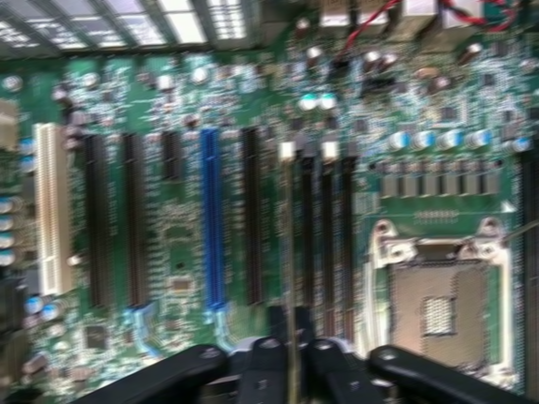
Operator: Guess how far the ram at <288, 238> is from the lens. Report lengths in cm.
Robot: The camera is 18.8 cm from the ram at <288, 238>.
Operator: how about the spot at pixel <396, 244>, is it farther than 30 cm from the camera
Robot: No.
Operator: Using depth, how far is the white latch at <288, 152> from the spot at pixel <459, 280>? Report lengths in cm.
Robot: roughly 11.2 cm
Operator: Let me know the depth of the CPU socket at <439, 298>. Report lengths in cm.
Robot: 19.3 cm, roughly.
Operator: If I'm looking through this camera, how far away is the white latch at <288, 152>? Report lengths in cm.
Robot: Roughly 17.7 cm.
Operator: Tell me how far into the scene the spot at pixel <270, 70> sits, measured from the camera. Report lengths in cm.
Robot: The depth is 19.5 cm.
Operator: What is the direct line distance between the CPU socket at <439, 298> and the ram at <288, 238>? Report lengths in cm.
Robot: Roughly 8.6 cm in a straight line.
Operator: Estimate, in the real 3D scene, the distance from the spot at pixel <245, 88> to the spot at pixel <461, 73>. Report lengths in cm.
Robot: 11.3 cm
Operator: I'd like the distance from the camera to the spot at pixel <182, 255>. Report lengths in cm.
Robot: It's about 19.4 cm away.
